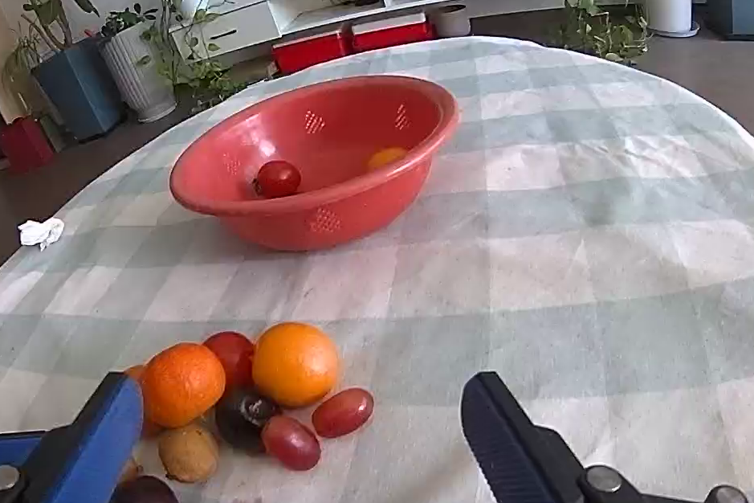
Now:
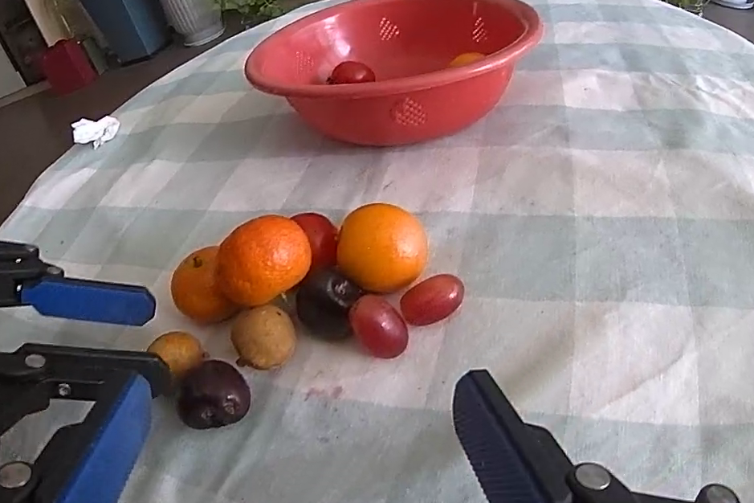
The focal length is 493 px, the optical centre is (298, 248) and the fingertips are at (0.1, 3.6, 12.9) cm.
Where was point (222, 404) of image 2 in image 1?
out of view
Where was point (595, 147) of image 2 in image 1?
[514, 234]
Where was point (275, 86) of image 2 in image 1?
[196, 203]
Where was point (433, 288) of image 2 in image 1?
[342, 402]
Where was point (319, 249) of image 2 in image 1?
[235, 369]
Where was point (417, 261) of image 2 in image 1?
[326, 378]
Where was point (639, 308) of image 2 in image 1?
[552, 405]
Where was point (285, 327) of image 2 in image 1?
[206, 445]
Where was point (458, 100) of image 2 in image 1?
[372, 204]
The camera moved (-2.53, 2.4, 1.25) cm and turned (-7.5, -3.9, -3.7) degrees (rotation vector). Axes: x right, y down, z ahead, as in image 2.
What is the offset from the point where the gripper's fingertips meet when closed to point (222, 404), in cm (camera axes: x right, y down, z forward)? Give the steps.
Same point in image 1: out of view, so can't triangulate
Estimated depth ≈ 18.0 cm
Right of the camera ≈ -2.9 cm
Down from the camera ≈ 6.0 cm
From the fingertips = (right, down, depth) − fingertips = (-2.9, 6.0, 18.0) − (0.1, 3.6, 12.9) = (-3.0, 2.4, 5.1) cm
Between the fingers? no
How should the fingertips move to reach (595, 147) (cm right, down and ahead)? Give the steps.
Same point in image 1: (514, 234)
Lens distortion: too large to triangulate
Estimated depth ≈ 23.8 cm
Right of the camera ≈ 16.8 cm
Down from the camera ≈ -5.7 cm
From the fingertips = (right, down, depth) − fingertips = (16.8, -5.7, 23.8) − (0.1, 3.6, 12.9) = (16.7, -9.3, 10.9) cm
Between the fingers? no
